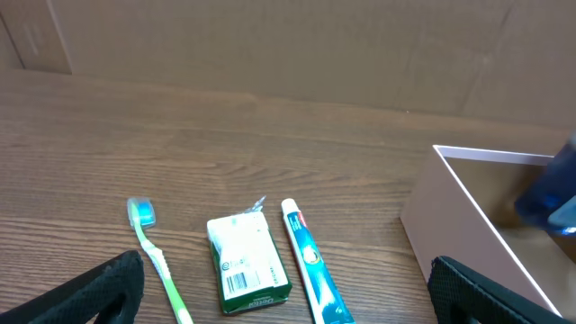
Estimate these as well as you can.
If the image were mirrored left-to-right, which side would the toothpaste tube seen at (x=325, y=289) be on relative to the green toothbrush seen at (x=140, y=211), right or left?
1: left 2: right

1

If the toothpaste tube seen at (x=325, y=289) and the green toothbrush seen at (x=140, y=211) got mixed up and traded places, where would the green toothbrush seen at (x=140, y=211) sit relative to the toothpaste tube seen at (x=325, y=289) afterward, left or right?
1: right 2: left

1

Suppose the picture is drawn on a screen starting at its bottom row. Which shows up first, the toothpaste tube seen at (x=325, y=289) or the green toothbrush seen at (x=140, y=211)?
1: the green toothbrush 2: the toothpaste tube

2

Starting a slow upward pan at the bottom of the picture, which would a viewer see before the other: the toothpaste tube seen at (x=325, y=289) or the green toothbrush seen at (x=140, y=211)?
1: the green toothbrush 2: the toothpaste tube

2

